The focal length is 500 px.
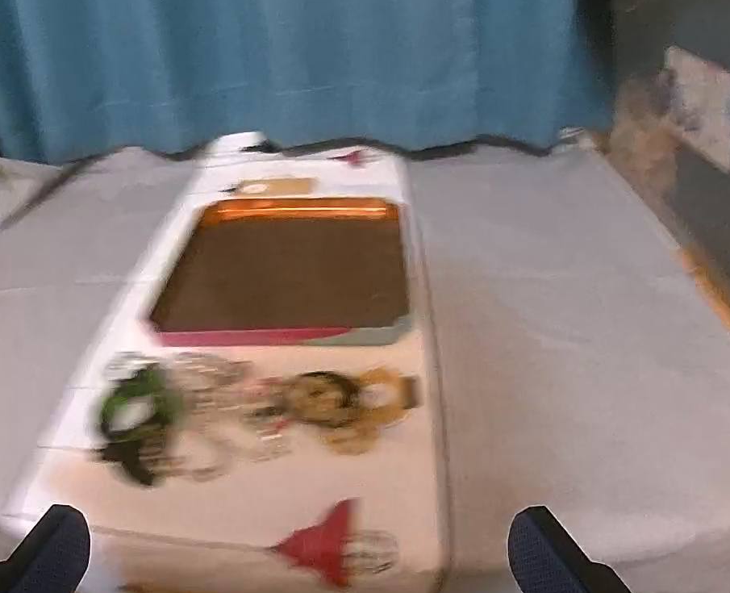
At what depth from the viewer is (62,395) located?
0.38 metres

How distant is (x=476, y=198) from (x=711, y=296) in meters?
0.33

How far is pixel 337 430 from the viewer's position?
1.157 feet

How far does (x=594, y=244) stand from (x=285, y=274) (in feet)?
1.19

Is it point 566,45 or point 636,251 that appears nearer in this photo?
point 636,251

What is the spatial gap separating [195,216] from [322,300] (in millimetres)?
222

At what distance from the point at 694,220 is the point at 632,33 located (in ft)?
0.95

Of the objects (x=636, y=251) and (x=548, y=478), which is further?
(x=636, y=251)

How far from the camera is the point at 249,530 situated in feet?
0.94

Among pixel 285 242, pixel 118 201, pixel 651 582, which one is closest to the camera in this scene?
pixel 651 582

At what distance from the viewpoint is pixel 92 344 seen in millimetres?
433

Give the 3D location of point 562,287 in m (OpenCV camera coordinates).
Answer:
(0.205, -0.014, 0.487)

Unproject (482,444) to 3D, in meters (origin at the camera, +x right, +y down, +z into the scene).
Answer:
(0.087, 0.104, 0.343)

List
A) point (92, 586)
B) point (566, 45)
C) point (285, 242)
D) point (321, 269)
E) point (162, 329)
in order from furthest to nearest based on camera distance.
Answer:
1. point (566, 45)
2. point (285, 242)
3. point (321, 269)
4. point (162, 329)
5. point (92, 586)

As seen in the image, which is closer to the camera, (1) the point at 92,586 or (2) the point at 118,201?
(1) the point at 92,586

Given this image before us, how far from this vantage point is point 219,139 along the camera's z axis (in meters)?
0.82

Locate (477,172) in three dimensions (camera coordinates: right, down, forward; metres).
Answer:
(0.170, -0.186, 0.715)

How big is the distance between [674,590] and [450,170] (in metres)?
0.60

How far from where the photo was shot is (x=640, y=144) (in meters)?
0.64

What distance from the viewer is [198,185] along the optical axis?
0.71 m

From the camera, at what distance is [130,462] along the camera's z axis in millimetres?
324

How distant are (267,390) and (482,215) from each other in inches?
14.39

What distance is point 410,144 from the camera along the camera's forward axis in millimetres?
718
